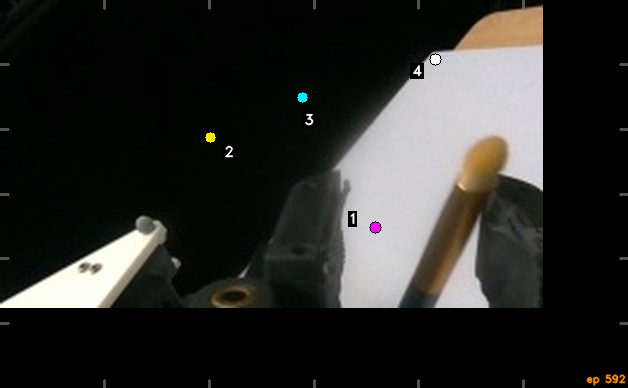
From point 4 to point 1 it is 257 mm.
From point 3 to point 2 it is 212 mm.
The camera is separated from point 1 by 456 mm.
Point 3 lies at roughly 975 mm from the camera.
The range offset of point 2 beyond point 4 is 248 mm.
